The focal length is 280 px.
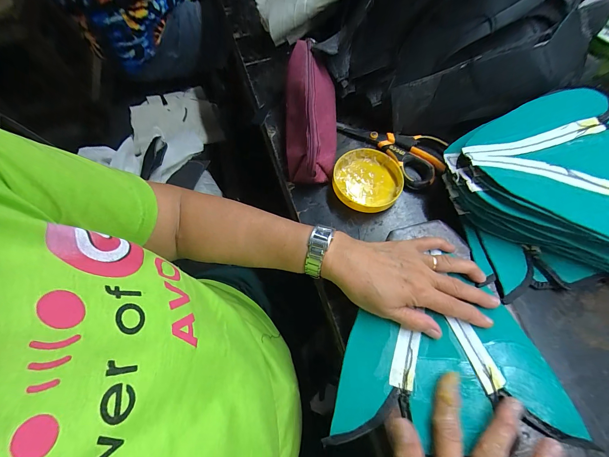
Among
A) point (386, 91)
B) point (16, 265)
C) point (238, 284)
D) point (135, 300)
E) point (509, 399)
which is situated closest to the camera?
point (16, 265)

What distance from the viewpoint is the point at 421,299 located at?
276mm

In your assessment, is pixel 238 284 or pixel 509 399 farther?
pixel 238 284

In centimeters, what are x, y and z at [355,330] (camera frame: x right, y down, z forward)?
(5.4, 10.6, 29.4)

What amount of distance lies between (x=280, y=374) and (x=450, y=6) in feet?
1.523

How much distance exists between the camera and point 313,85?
0.378 m

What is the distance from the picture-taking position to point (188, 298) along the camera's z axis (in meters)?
0.235

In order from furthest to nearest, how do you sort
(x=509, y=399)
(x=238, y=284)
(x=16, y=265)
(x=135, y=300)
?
(x=238, y=284), (x=509, y=399), (x=135, y=300), (x=16, y=265)

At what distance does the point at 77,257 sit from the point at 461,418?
34.0 cm

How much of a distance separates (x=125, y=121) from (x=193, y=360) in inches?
62.57

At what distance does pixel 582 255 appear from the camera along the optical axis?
0.306m

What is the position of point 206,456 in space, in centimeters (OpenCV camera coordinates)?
(-6.6, 15.4, 19.0)

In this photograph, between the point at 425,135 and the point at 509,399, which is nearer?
the point at 509,399

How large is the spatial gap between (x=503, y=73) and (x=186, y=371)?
44.8cm

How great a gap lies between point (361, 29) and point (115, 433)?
1.509 feet

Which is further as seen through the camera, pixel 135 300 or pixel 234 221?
pixel 234 221

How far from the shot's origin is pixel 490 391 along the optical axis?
0.872 ft

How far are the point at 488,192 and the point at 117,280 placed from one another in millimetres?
354

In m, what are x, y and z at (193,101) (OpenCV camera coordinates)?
(-0.321, -0.370, 0.813)

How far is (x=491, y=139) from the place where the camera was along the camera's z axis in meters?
0.325

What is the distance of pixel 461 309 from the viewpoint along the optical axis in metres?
0.282

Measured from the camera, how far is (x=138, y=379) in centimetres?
17.5

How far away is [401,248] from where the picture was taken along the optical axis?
30.5 cm
